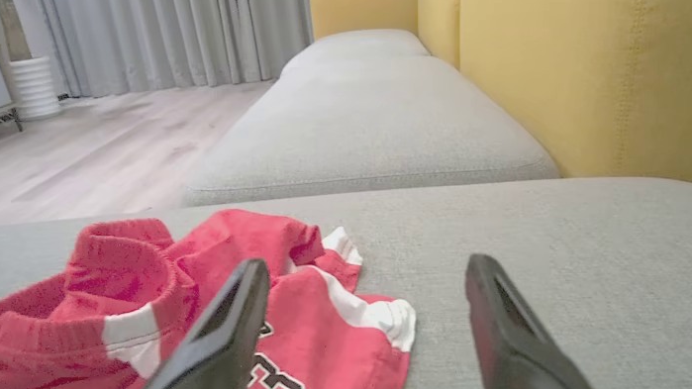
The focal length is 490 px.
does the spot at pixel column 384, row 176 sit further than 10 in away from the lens yes
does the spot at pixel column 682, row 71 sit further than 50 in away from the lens no
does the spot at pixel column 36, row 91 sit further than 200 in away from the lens no
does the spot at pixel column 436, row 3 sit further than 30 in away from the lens yes
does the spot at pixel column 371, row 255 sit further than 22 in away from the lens no
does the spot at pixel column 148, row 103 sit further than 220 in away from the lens no
